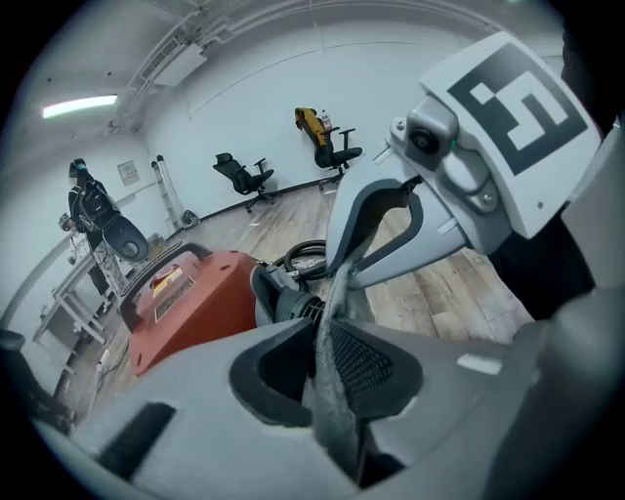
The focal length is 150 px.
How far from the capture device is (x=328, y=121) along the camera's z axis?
134.2 centimetres

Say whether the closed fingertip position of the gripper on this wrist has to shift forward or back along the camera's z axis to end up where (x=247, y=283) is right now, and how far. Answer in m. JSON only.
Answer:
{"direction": "forward", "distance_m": 0.030}

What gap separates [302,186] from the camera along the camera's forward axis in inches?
99.57

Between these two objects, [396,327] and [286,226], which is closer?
[396,327]

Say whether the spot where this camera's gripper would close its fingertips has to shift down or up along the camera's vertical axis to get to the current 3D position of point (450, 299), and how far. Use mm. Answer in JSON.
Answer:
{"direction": "down", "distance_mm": 140}

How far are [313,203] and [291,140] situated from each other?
1368 mm

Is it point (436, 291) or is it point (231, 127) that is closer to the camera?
point (436, 291)

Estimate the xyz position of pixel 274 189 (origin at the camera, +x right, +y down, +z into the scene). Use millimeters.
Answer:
(-805, -1090, 2628)

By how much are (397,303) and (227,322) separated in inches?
21.94

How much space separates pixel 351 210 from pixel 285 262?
656mm

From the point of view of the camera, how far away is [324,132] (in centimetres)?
143.0

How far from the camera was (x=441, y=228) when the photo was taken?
7.7cm

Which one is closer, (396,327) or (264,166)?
(396,327)

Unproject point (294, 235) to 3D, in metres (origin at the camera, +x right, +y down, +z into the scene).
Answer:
(-0.178, -0.090, 1.125)

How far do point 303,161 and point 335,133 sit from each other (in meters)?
0.69

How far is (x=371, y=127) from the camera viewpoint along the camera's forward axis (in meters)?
1.83

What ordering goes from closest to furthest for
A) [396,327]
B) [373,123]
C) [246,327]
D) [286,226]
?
[246,327] < [396,327] < [286,226] < [373,123]

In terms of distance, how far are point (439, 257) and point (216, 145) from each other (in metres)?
3.47

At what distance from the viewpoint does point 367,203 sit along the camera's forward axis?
111 millimetres

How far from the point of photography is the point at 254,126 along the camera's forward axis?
1954 millimetres

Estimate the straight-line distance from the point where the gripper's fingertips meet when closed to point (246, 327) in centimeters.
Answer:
7.9

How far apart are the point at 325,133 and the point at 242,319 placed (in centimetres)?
190.7

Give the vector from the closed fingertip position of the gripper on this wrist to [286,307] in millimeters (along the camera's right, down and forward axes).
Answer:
(-37, 2, 20)

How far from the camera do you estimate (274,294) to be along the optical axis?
0.14 m

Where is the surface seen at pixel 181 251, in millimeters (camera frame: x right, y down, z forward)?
(-168, 5, 144)

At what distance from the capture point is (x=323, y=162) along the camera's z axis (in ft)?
5.88

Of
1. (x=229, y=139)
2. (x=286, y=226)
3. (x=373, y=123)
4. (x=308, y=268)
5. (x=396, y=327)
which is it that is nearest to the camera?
(x=396, y=327)
